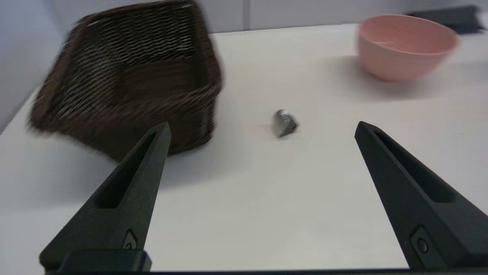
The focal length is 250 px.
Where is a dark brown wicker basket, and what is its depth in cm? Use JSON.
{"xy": [126, 80], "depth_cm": 44.5}
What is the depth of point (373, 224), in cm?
25.5
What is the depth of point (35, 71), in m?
0.459
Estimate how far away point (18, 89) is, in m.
0.419
